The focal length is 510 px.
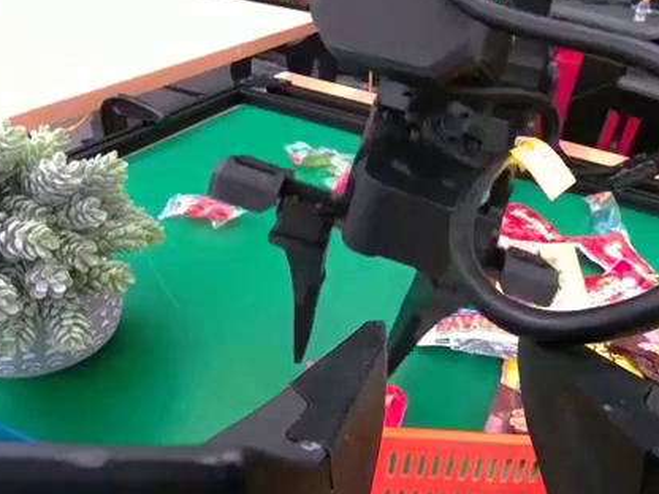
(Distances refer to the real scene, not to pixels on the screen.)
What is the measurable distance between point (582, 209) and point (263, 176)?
435mm

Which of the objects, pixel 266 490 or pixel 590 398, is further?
pixel 590 398

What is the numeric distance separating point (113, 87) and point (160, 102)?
0.065m

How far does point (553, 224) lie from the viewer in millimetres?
522

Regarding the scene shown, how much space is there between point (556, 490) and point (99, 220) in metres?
0.272

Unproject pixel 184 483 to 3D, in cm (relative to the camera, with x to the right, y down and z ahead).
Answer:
(-1.0, 1.7, 3.8)

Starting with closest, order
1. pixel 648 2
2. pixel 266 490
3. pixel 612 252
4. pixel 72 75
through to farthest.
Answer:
1. pixel 266 490
2. pixel 612 252
3. pixel 72 75
4. pixel 648 2

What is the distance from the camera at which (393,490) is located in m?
0.246

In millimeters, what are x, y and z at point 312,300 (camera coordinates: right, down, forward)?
(-8, 27, 268)

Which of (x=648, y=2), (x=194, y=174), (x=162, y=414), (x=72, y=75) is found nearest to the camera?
(x=162, y=414)

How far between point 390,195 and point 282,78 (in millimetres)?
665

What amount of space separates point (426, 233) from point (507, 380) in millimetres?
180

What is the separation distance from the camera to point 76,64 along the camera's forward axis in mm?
730

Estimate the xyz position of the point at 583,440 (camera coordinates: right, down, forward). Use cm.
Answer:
(3.6, 2.7, 6.8)

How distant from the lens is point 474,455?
23.4 cm

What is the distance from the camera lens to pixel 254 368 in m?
0.345

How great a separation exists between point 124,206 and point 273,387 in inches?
5.70

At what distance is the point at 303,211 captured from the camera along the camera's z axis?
0.251 meters

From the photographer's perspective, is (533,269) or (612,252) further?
(612,252)

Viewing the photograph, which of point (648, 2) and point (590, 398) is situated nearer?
point (590, 398)

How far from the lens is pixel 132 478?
3.9cm

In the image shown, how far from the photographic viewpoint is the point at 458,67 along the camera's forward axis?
170 millimetres

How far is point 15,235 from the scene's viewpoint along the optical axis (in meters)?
0.254
